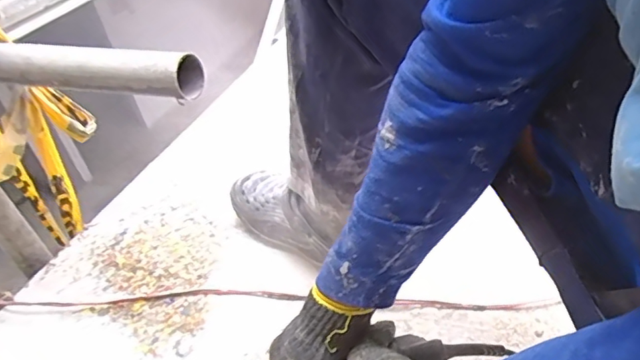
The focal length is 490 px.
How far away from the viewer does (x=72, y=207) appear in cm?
86.9

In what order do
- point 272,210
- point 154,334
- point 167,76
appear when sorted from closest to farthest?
point 167,76 < point 154,334 < point 272,210

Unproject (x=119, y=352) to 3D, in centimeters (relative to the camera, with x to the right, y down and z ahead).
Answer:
(-25.9, 22.6, 66.7)

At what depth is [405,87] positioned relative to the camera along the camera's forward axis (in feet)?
1.205

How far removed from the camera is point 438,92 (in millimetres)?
348

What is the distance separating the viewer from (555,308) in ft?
2.036

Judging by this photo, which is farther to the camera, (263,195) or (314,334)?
(263,195)

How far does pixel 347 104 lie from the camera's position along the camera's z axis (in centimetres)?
51.9

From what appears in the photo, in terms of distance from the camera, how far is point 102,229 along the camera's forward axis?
86.2 centimetres

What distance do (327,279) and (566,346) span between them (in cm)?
22.2

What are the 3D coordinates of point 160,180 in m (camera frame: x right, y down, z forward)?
(-0.287, 0.003, 0.947)

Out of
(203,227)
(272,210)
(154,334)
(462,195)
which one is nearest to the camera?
(462,195)

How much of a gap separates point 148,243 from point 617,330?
730mm

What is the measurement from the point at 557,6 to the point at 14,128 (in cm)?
65.3

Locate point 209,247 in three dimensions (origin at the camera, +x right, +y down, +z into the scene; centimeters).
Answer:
(-17.0, 10.8, 79.7)

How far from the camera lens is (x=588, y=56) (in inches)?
12.60

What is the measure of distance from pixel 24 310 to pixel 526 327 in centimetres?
69.5

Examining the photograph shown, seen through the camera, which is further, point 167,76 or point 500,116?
point 167,76

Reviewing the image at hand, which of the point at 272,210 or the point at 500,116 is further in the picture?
the point at 272,210

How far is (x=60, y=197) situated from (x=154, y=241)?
0.553 feet

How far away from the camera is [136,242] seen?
828 mm

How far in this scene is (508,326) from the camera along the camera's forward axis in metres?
0.615

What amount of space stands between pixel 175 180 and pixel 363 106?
1.701 feet
